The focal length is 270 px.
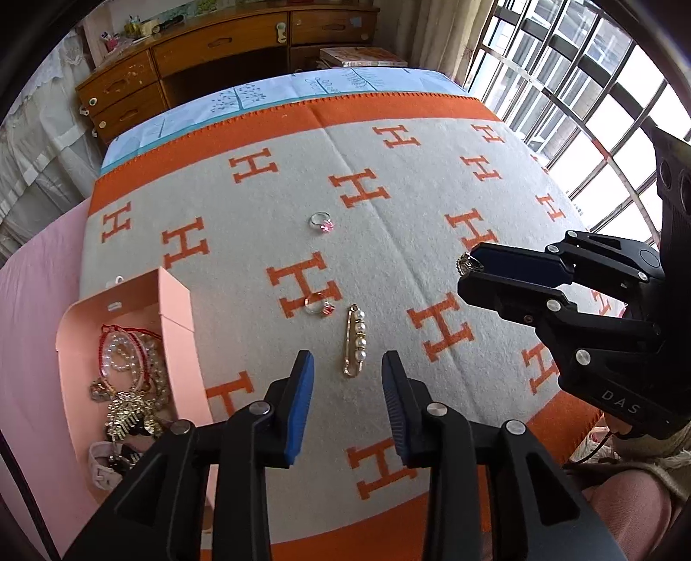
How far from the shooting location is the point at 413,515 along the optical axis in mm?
146

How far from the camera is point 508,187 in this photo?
0.273 metres

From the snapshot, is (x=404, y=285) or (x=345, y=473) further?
(x=404, y=285)

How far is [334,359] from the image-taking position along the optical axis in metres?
0.186

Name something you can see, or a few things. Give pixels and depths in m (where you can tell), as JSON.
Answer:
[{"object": "blanket", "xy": [258, 202], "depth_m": 0.228}, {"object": "red-stone ring", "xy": [319, 305]}, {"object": "pink-stone ring", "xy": [323, 222]}, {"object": "pearl pin", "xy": [357, 340], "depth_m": 0.191}]

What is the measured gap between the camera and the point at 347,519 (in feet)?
0.469

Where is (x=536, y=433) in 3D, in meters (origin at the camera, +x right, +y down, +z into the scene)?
(0.178, 0.131, 0.171)

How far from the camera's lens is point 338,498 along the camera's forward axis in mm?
150

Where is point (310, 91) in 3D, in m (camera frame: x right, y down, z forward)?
(-0.050, -0.302, 0.313)

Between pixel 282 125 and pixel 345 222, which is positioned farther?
pixel 282 125

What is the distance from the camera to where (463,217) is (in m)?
0.243

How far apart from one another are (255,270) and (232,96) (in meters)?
0.320

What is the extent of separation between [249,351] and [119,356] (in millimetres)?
123

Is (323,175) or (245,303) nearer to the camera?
(245,303)

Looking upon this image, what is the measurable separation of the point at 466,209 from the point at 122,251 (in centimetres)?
35.9

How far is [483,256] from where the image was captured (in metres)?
0.130

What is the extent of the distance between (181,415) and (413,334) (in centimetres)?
17.1

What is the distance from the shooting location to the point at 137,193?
22.4 centimetres
